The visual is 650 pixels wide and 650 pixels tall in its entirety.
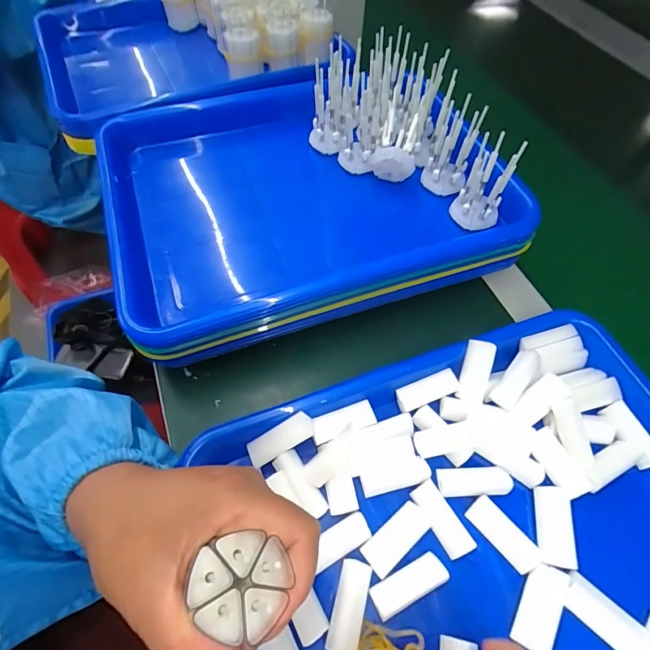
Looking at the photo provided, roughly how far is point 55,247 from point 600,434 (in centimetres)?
160.7

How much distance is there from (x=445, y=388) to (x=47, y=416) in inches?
10.07

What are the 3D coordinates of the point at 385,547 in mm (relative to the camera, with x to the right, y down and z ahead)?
(38, 140, 250)

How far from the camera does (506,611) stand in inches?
9.24

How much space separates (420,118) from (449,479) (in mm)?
299

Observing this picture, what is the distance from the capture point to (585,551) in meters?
0.296

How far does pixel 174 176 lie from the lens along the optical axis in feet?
1.249

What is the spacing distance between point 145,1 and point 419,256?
52.0cm

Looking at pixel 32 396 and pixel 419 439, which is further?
pixel 419 439

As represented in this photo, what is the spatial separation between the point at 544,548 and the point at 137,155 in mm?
463

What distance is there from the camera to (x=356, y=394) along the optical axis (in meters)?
0.282

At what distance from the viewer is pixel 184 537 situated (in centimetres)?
16.8

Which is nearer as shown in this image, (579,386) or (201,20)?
(579,386)

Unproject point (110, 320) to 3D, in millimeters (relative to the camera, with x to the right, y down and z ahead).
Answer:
(-393, -8, 728)

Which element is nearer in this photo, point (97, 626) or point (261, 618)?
point (261, 618)

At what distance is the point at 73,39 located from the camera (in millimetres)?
494

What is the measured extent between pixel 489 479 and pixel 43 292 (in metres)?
1.137

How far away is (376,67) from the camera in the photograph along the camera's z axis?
370 mm

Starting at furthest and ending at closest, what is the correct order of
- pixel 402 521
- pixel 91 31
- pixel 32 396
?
pixel 91 31 > pixel 402 521 > pixel 32 396

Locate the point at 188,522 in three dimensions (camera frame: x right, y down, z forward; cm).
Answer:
(-5.8, 8.5, 17.0)

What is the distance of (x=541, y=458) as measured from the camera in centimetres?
27.3

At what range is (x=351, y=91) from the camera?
14.70 inches

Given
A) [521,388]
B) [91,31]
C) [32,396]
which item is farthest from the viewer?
[91,31]
